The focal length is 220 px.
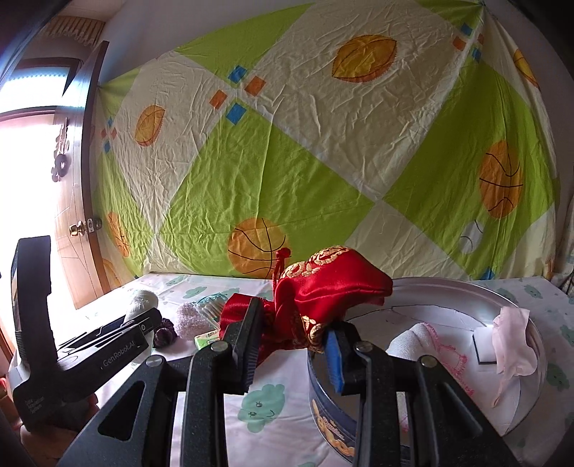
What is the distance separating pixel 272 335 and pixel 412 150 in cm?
38.4

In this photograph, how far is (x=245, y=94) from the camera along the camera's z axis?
37.1 cm

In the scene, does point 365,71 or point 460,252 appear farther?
point 460,252

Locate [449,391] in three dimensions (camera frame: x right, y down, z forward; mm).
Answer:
(53, 47, 46)

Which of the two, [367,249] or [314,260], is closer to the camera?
[314,260]

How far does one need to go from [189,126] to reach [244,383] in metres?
0.535

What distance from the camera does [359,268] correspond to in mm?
89

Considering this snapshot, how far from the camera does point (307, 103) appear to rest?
1.140 feet

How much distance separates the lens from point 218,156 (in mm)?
425

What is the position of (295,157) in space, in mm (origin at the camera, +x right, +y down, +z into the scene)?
(11, -167, 385)

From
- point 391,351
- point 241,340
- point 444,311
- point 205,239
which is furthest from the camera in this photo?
point 205,239

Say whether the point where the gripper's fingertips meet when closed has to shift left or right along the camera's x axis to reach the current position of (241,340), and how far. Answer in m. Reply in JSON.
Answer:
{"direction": "left", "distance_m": 0.020}

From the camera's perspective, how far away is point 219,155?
0.424 m

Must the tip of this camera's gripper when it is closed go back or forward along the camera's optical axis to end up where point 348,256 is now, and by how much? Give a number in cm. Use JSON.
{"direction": "back", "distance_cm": 3.5}

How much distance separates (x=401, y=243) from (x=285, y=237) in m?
0.236

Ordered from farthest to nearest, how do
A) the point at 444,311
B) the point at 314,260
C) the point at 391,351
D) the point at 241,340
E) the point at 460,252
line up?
1. the point at 460,252
2. the point at 444,311
3. the point at 391,351
4. the point at 314,260
5. the point at 241,340

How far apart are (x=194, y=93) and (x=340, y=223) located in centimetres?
45.9

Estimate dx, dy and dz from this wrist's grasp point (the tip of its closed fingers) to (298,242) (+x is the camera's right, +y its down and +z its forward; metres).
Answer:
(0.016, -0.047, 0.316)

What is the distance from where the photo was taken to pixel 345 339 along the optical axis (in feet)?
0.267

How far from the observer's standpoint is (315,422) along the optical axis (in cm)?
15.9

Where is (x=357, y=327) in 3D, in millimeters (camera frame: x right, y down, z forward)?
(95, 111, 284)

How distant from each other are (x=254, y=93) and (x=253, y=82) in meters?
0.030

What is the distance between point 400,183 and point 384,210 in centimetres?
6.2

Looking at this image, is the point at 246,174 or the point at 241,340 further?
the point at 246,174

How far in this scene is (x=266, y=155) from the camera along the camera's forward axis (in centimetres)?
39.7

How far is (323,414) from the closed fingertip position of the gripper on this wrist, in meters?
0.096

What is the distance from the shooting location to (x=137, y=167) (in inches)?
19.87
